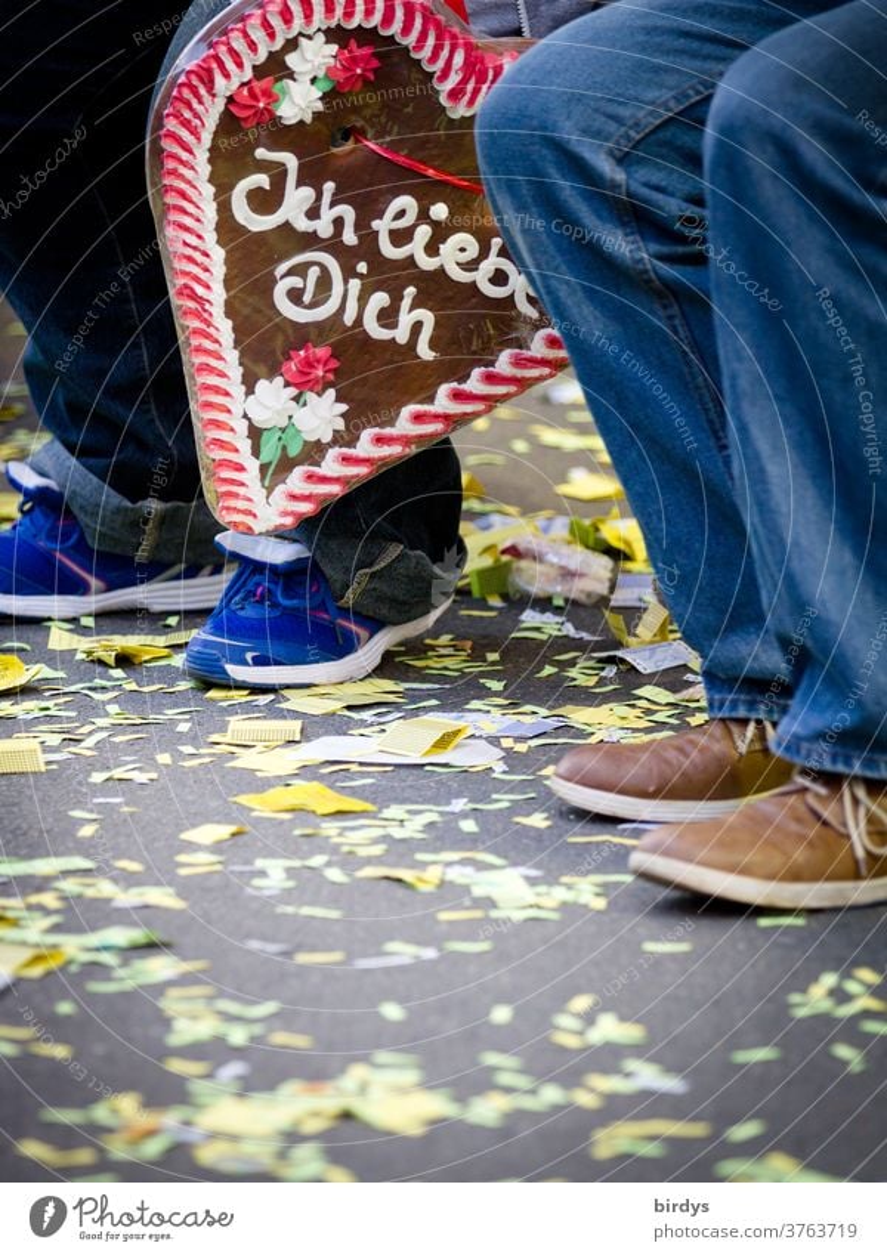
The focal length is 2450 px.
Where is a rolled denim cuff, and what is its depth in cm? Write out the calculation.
Pixel: (130, 518)
Endpoints: (30, 463), (221, 559)
Span in the image = sqrt((221 - 30)^2 + (559 - 463)^2) = 214 px
Physical span ≈ 23.1 cm
Distance = focal length * physical span / span in the image = 2450 * 23.1 / 214 = 264.5 cm
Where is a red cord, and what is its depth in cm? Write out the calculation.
Pixel: (416, 164)
Endpoints: (351, 133), (482, 194)
Span in the image = sqrt((482 - 351)^2 + (194 - 133)^2) = 145 px
Physical span ≈ 13.7 cm
Distance = focal length * physical span / span in the image = 2450 * 13.7 / 145 = 231.5 cm
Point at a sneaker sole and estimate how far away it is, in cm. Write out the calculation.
Pixel: (331, 668)
Endpoints: (189, 674), (447, 609)
Span in the image = sqrt((447 - 189)^2 + (674 - 609)^2) = 266 px
Physical span ≈ 26.3 cm
Distance = focal length * physical span / span in the image = 2450 * 26.3 / 266 = 242.2 cm
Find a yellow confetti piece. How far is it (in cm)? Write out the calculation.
Pixel: (303, 800)
Endpoints: (234, 798), (371, 803)
Span in the image = sqrt((371 - 234)^2 + (803 - 798)^2) = 137 px
Physical span ≈ 11.7 cm
Distance = focal length * physical span / span in the image = 2450 * 11.7 / 137 = 209.2 cm
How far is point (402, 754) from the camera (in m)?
2.204
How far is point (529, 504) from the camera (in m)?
3.095
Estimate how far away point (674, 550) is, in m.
2.067
